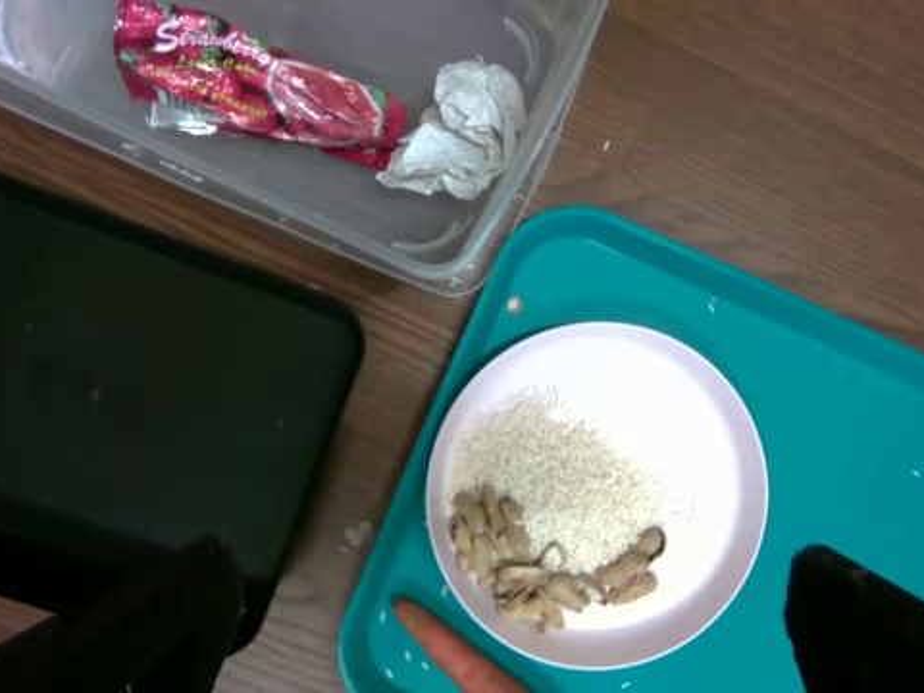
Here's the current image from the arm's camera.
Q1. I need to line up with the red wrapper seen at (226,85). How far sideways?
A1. left 144mm

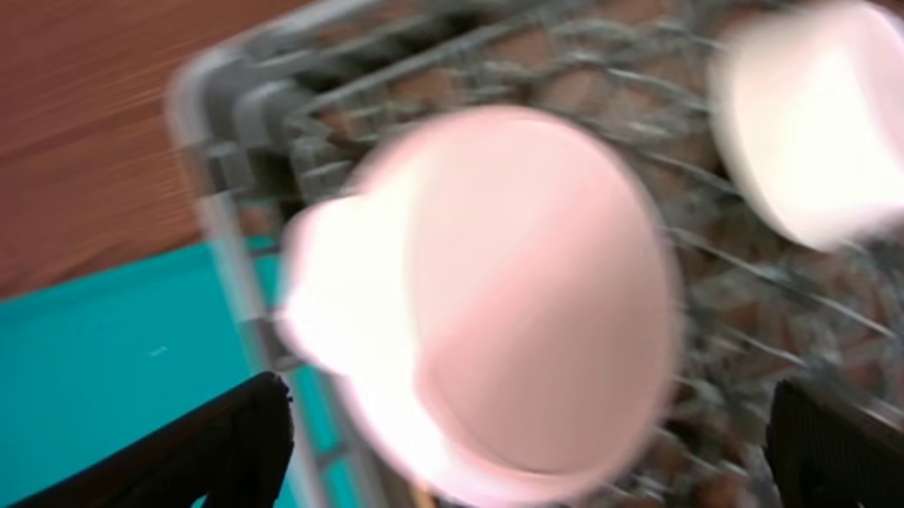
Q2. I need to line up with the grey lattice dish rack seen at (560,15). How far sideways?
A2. right 18mm

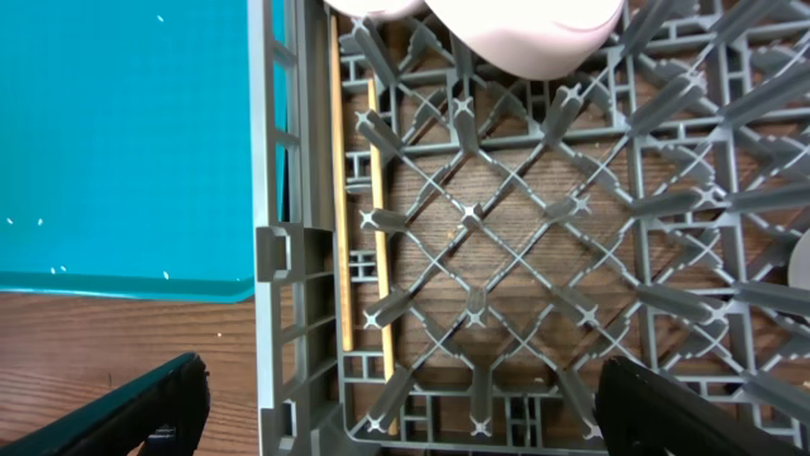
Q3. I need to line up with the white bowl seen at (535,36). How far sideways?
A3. right 58mm

